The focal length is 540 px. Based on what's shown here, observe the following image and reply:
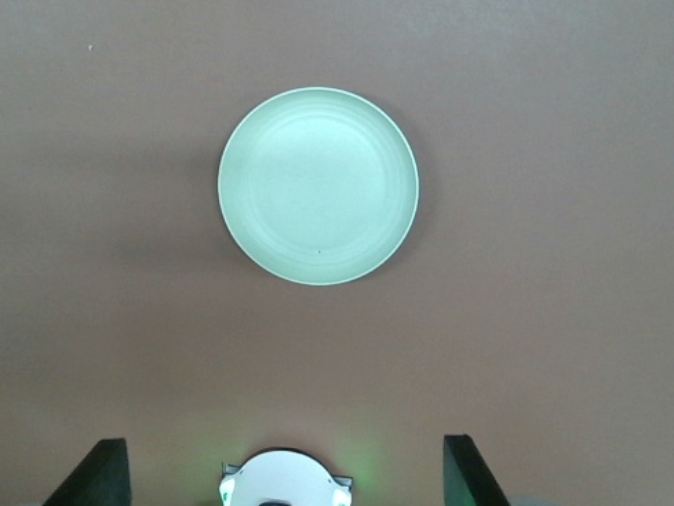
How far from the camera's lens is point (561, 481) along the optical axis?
2.410ft

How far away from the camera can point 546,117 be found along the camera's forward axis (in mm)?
580

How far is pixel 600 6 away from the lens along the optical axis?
0.542 meters

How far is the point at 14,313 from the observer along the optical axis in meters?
0.693

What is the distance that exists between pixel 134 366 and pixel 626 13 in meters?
0.710

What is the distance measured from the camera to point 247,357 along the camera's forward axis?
2.286ft

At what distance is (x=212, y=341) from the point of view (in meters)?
0.691

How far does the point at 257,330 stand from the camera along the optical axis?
0.682 meters

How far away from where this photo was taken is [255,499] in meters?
0.683

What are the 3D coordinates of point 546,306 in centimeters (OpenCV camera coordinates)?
(25.3, 6.5, 65.1)

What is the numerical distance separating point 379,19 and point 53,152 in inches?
15.99

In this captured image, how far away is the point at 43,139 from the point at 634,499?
2.950 ft

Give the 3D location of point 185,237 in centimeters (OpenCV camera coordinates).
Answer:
(-18.5, -1.9, 64.6)

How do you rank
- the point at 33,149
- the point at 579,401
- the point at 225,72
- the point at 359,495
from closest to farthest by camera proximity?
the point at 225,72, the point at 33,149, the point at 579,401, the point at 359,495

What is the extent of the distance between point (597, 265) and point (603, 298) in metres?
0.044

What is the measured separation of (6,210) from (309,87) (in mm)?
409

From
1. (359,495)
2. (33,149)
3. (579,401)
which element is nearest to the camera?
(33,149)

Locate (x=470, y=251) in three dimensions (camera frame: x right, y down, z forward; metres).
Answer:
(0.157, -0.002, 0.634)

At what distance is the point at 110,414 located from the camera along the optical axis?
2.421ft

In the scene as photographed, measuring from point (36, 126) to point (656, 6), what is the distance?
0.684 metres

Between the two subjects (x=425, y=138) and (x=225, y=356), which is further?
(x=225, y=356)

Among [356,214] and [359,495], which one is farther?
[359,495]

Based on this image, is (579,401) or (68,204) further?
(579,401)
